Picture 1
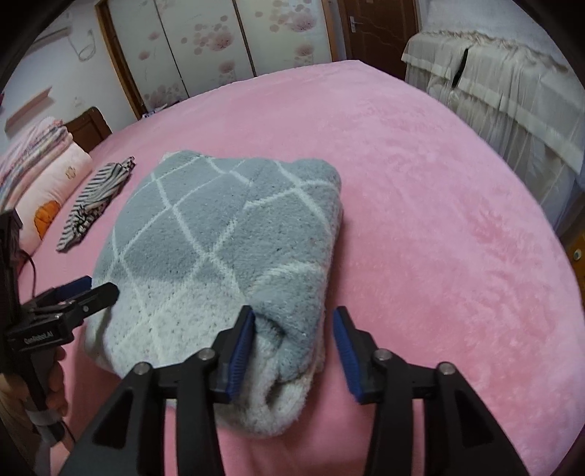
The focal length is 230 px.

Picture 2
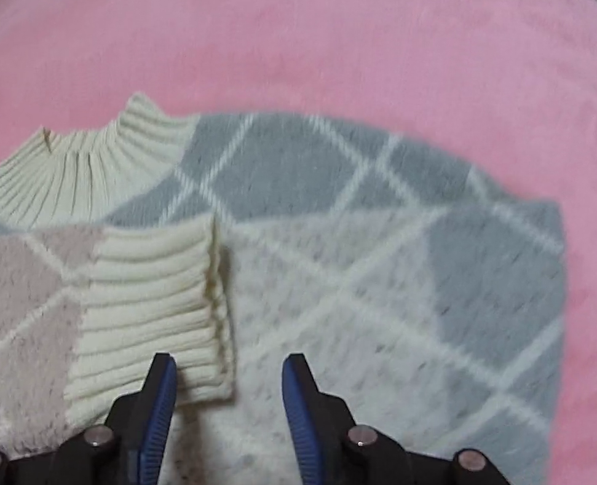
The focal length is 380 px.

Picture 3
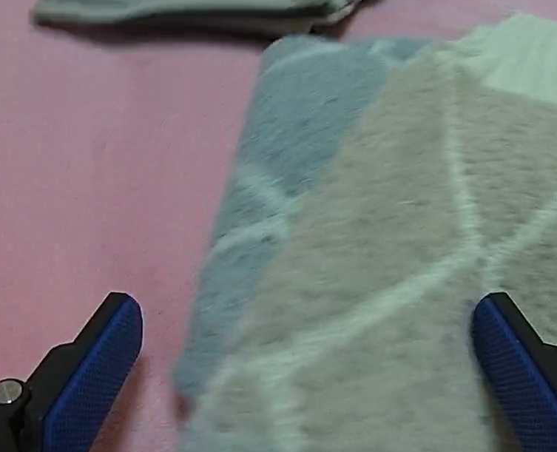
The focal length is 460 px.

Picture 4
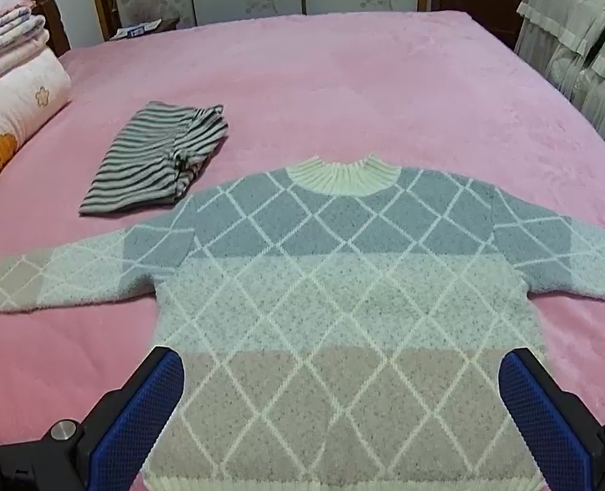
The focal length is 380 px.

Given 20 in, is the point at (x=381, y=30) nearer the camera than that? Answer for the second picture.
Yes.

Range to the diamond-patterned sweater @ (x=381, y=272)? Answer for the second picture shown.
5.7 in.

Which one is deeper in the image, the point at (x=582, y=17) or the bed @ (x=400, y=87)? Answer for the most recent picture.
The point at (x=582, y=17).

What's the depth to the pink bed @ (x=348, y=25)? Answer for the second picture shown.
9.7 in.

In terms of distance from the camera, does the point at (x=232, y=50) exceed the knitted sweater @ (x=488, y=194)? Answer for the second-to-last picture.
Yes.

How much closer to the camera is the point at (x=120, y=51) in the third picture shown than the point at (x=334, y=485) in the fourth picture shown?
2.1 in.

